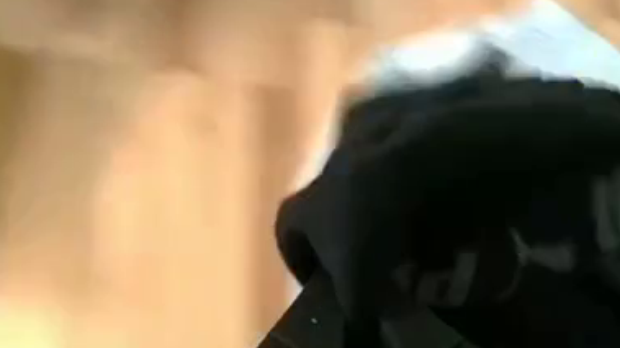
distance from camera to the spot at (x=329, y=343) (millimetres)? 72mm
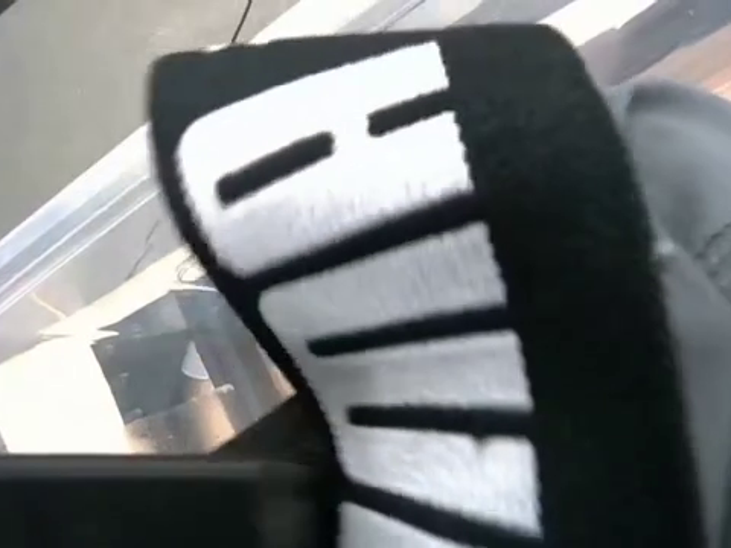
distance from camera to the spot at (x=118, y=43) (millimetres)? 312mm
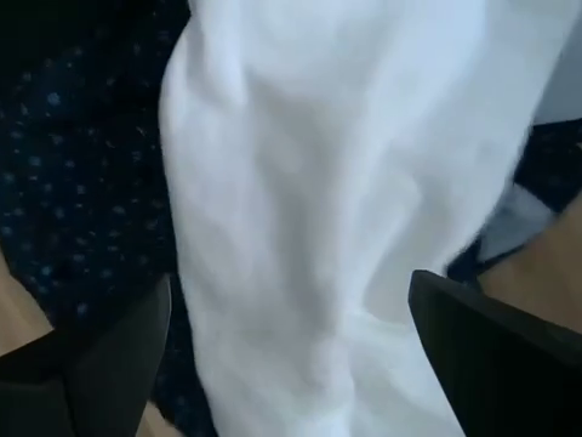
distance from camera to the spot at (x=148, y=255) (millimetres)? 193mm
